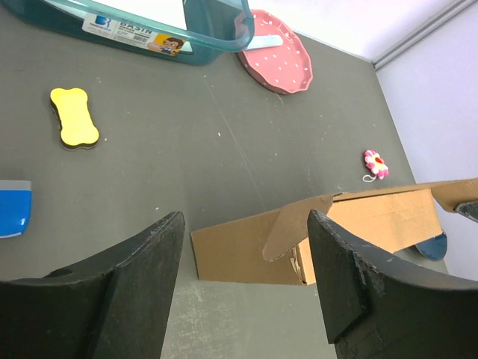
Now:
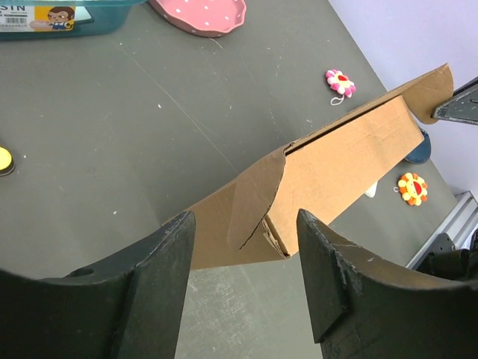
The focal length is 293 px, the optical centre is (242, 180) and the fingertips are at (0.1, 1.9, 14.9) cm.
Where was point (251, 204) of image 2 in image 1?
[292, 229]
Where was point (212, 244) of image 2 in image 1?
[236, 259]
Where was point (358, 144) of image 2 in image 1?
[383, 216]
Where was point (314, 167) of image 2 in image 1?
[343, 221]
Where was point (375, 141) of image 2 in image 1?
[398, 219]
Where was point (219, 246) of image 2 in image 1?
[243, 262]
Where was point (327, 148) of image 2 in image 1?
[357, 210]
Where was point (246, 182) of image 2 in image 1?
[291, 211]
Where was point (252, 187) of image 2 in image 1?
[296, 217]
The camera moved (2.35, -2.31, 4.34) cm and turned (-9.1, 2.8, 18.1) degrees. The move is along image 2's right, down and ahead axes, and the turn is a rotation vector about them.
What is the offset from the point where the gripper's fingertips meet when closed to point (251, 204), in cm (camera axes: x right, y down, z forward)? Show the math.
Same point in image 1: (292, 229)
Lens distortion: small
With the camera's turn undone = (292, 229) rotated by (9.1, -2.8, -18.1) degrees = (282, 167)
Shift in y = 167 − 204 = -37 px
Pixels from centre = 167 − 180 = -13 px
Depth = (focal length × move down − pixels from centre × move ahead) ÷ shift = (293 × (-2.31) − (-13) × 4.34) ÷ (-37) = (-676.83 − (-56.42)) ÷ (-37) = -620.41 ÷ (-37) = 16.8 cm
Right of the camera = (x − centre x) × depth ÷ focal length = (251 − 242) × 16.8 ÷ 293 = 0.5 cm
Down from the camera = (y − centre y) × depth ÷ focal length = (204 − 180) × 16.8 ÷ 293 = 1.4 cm
From the fingertips = (right, down, depth) − fingertips = (0.5, 1.4, 16.8) − (0.1, 1.9, 14.9) = (0.4, -0.5, 1.9) cm
Between the fingers? no
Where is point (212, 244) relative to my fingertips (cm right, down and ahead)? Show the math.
Same point in image 1: (236, 259)
Lens distortion: small
With the camera's turn undone = (236, 259) rotated by (9.1, -2.8, -18.1) degrees = (239, 212)
Shift in y = 212 − 244 = -32 px
Pixels from centre = 212 − 180 = 32 px
Depth = (focal length × move down − pixels from centre × move ahead) ÷ shift = (293 × (-2.31) − 32 × 4.34) ÷ (-32) = (-676.83 − 138.88) ÷ (-32) = -815.71 ÷ (-32) = 25.5 cm
Right of the camera = (x − centre x) × depth ÷ focal length = (212 − 242) × 25.5 ÷ 293 = -2.6 cm
Down from the camera = (y − centre y) × depth ÷ focal length = (244 − 180) × 25.5 ÷ 293 = 5.6 cm
From the fingertips = (right, down, depth) − fingertips = (-2.6, 5.6, 25.5) − (0.1, 1.9, 14.9) = (-2.7, 3.7, 10.6) cm
Between the fingers? no
